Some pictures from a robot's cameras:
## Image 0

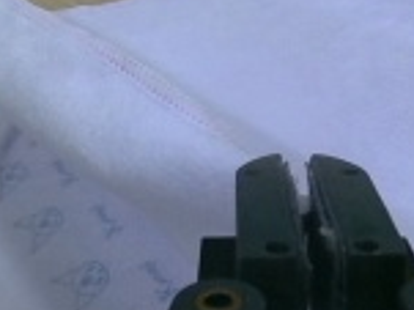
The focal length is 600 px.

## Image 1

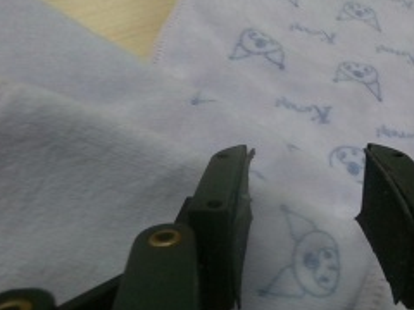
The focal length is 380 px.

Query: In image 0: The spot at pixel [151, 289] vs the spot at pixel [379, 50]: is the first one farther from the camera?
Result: No.
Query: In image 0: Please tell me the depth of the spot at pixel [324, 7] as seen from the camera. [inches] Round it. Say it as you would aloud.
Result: Seventeen inches.
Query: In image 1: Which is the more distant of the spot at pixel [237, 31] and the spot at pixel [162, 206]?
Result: The spot at pixel [237, 31].
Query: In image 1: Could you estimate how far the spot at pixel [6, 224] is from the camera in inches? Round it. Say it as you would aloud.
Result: Five inches.
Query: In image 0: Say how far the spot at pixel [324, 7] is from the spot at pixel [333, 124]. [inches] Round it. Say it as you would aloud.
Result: Five inches.
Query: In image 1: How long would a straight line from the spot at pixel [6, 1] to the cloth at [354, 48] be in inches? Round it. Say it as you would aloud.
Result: Seven inches.
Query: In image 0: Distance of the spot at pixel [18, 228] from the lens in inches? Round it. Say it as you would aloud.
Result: Thirteen inches.
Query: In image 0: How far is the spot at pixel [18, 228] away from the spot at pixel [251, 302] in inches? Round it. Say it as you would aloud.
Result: Eleven inches.
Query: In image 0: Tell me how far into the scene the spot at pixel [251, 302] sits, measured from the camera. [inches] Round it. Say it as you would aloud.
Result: Three inches.
